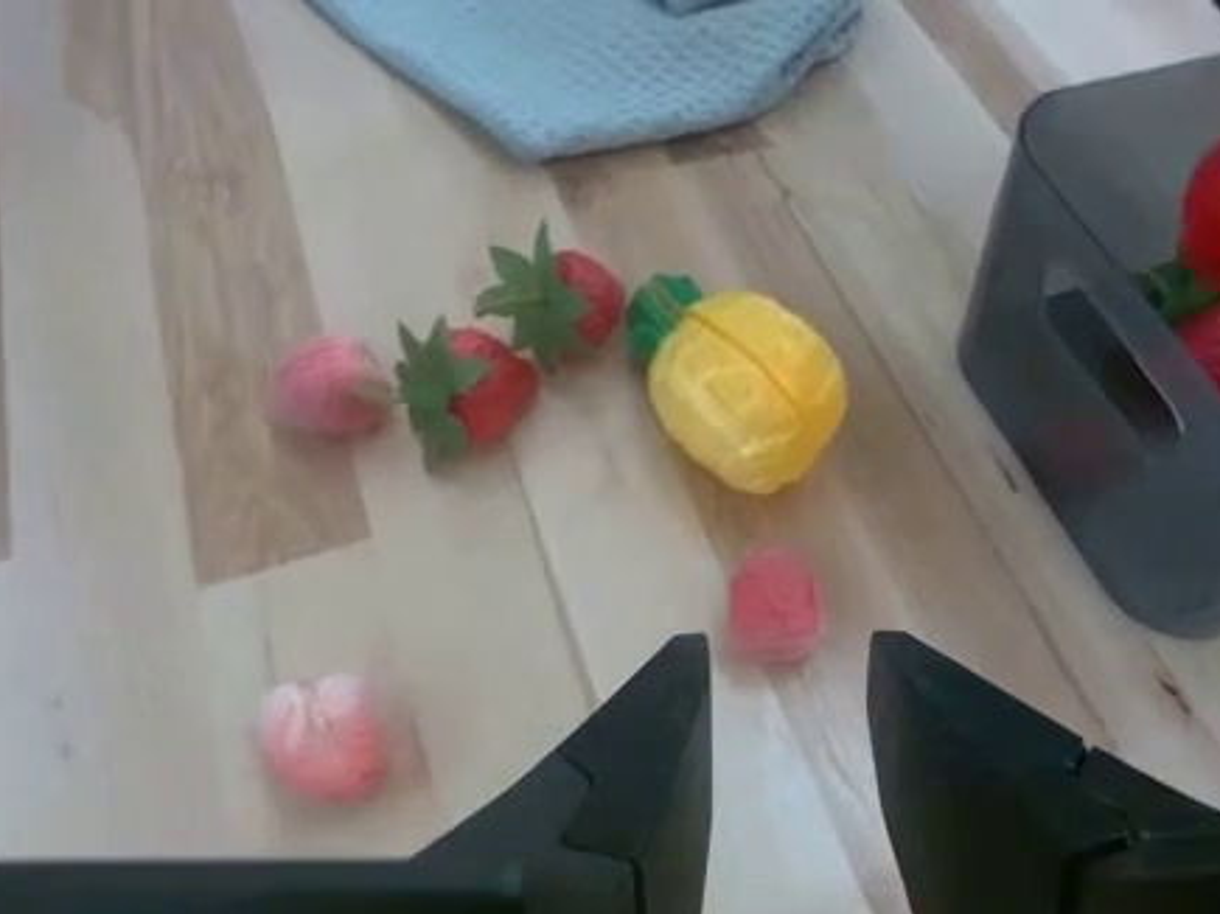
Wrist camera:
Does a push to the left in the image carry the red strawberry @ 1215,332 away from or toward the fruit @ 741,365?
toward
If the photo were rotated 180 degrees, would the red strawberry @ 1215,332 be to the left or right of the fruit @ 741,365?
left
